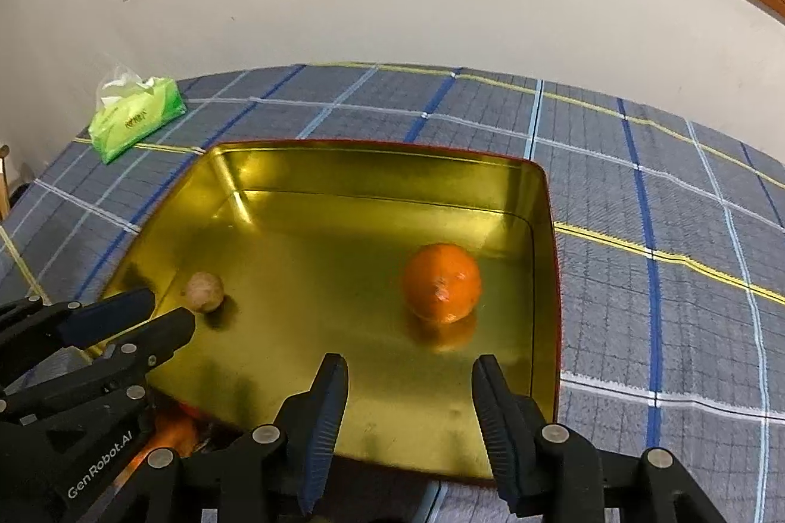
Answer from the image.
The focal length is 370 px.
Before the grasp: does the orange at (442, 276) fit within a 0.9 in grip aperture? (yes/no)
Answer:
No
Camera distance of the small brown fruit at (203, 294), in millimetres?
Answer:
Around 190 mm
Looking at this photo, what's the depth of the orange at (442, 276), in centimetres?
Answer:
Around 17.4 cm
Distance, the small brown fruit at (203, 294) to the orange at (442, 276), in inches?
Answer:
Around 5.4 in
